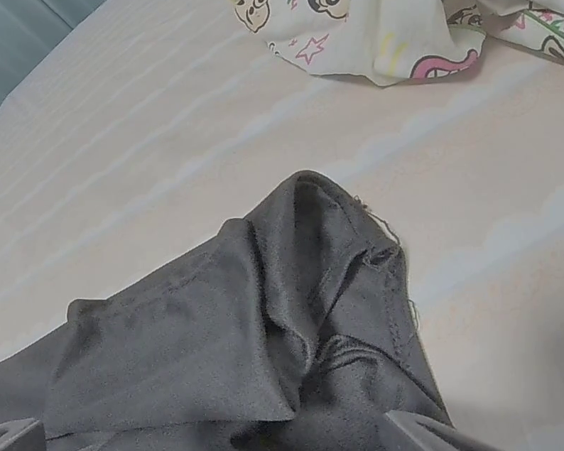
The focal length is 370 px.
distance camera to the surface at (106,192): 0.309 m
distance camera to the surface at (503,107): 0.176 m
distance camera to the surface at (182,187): 0.258 m
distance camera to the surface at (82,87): 0.547 m
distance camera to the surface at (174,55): 0.398 m
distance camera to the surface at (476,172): 0.166 m
